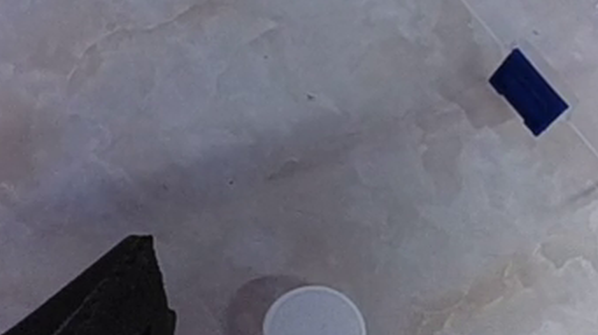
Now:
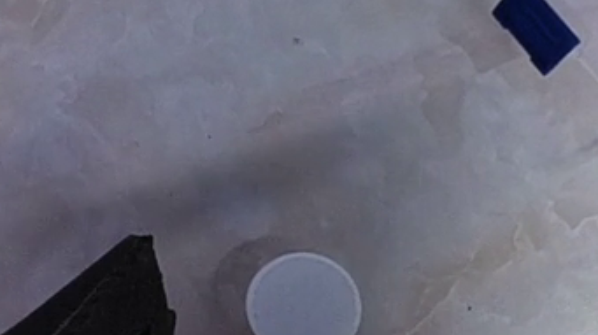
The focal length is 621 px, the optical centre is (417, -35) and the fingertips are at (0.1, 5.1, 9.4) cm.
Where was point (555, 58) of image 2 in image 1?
[545, 121]
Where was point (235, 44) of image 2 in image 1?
[255, 100]
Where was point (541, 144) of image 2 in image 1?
[530, 193]
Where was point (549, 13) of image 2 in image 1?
[540, 81]
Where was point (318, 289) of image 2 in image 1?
[328, 319]
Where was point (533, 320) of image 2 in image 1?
out of view
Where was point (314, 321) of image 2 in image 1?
out of view
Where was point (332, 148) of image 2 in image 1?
[340, 193]
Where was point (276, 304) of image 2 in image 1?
[290, 331]
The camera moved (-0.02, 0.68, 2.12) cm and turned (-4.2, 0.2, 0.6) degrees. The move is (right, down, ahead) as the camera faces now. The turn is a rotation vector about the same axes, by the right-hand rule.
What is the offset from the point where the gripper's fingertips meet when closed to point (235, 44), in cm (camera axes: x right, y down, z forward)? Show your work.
Same point in image 1: (255, 100)
Lens distortion: too large to triangulate
Depth by eye ≈ 17.5 cm
Right of the camera ≈ -5.3 cm
Down from the camera ≈ 2.3 cm
Offset = (right, down, depth) − fingertips = (-5.3, 2.3, 17.5) − (0.1, 5.1, 9.4) = (-5.4, -2.8, 8.1) cm
Would the fingertips close on that exact spot? no
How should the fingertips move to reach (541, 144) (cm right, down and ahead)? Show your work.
Same point in image 1: (530, 193)
Lens distortion: too large to triangulate
Depth by eye ≈ 18.3 cm
Right of the camera ≈ 3.8 cm
Down from the camera ≈ 5.5 cm
Offset = (right, down, depth) − fingertips = (3.8, 5.5, 18.3) − (0.1, 5.1, 9.4) = (3.7, 0.4, 8.9) cm
Would the fingertips close on that exact spot? no
